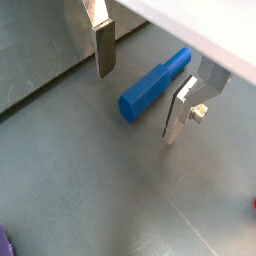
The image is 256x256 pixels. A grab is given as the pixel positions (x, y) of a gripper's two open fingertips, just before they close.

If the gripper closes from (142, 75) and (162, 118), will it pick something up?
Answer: Yes

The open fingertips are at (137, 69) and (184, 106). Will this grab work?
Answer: Yes

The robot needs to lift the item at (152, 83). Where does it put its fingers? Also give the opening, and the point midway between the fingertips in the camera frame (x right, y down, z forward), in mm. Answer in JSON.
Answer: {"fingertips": [[117, 122], [171, 81]], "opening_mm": 74, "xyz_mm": [22, -22, 159]}

